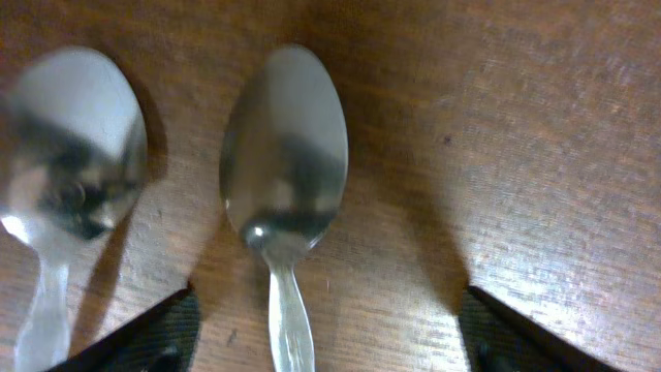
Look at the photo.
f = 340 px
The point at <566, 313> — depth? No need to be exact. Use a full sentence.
The distance between the lens and the point at <566, 313> is 0.10 metres.

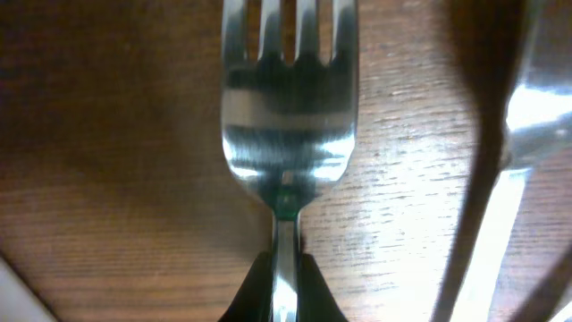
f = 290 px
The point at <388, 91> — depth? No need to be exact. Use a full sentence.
The distance between the lens and the point at <388, 91> is 0.07 metres.

